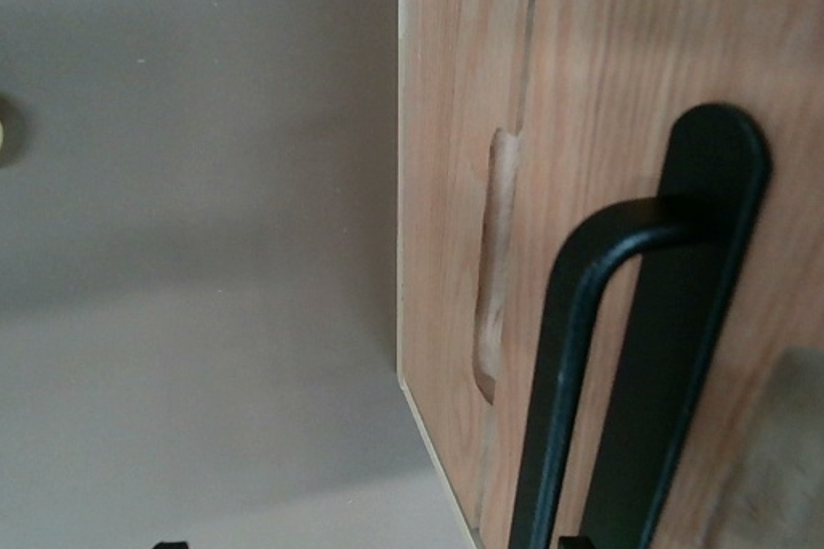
> The top drawer @ (x=733, y=55) sits on which side of the fingers, left or right? Reply in plain English.
For the top drawer @ (x=733, y=55), it's right.
> What is the separation between the fingertips and the long black bar handle @ (x=651, y=392) in inches? Reply in plain English.
I estimate 3.2 inches.
> vertical distance from gripper axis to the top drawer @ (x=733, y=55) (gripper frame) in inches? Reply in plain English.
Jog 4.4 inches up.
